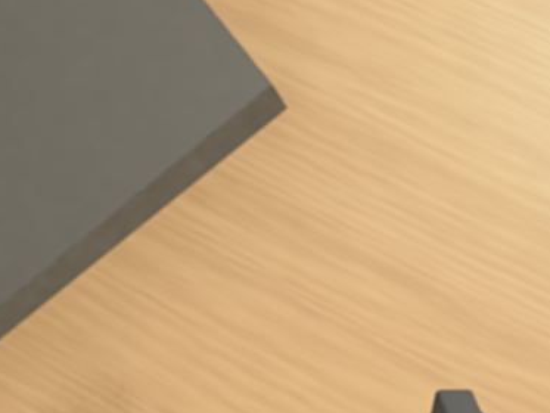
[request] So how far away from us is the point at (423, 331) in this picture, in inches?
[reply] Somewhere near 12.6 inches.
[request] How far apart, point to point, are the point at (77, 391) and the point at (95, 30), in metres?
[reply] About 0.170 metres apart.
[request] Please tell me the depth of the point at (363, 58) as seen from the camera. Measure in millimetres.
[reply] Roughly 319 millimetres from the viewpoint.
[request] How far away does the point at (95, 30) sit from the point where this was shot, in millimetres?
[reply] 255 millimetres, roughly.
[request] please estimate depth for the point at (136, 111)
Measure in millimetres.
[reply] Depth: 254 millimetres.
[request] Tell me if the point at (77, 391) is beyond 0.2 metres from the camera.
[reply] Yep.
